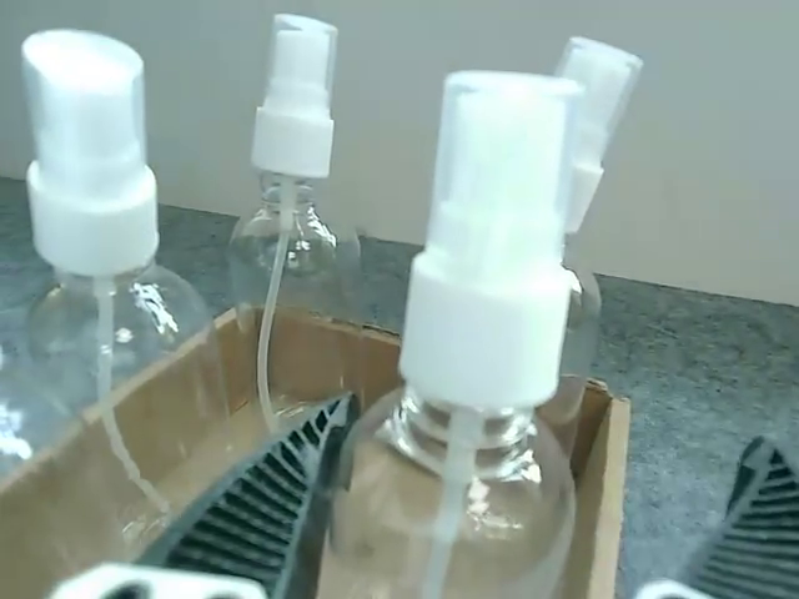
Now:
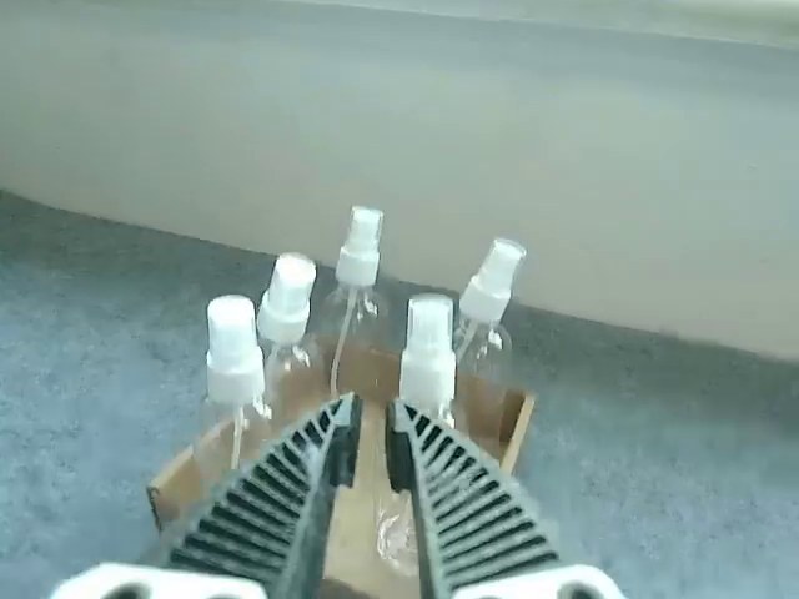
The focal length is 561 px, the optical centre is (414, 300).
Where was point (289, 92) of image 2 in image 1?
out of view
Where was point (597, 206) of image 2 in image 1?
[677, 113]
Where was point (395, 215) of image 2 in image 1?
[378, 145]
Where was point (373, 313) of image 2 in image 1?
[329, 242]
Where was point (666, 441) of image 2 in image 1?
out of view
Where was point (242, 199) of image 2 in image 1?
[169, 133]
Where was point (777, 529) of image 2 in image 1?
out of view
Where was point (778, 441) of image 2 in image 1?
out of view
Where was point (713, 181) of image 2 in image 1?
out of view
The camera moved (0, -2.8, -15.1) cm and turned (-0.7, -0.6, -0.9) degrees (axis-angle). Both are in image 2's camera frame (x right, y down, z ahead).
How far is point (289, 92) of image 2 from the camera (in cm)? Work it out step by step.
In image 1: out of view, so can't triangulate
Depth by eye ≈ 49.1 cm
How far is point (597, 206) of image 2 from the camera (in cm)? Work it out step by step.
In image 1: (677, 113)
Lens distortion: small
With the camera's turn undone = (677, 113) rotated by (0.7, 0.6, 0.9) degrees = (688, 109)
Parallax in y = 109 − 206 = -97 px
Pixels from centre = 109 − 300 = -191 px
Depth = (focal length × move down − pixels from centre × move ahead) / parallax = (561 × (-2.8) − (-191) × (-15.1)) / (-97) = (-1570.8 − 2884.1) / (-97) = -4454.9 / (-97) = 45.9 cm
